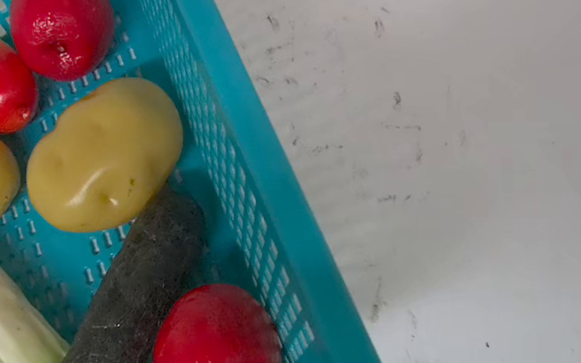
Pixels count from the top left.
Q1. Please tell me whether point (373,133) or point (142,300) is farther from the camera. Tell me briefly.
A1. Comparing how far point (373,133) and point (142,300) are from the camera, the farther is point (373,133).

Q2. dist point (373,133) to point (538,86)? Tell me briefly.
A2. The distance from point (373,133) to point (538,86) is 8.4cm.

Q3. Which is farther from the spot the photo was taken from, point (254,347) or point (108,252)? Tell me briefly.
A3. Between point (254,347) and point (108,252), the object deeper in the scene is point (108,252).

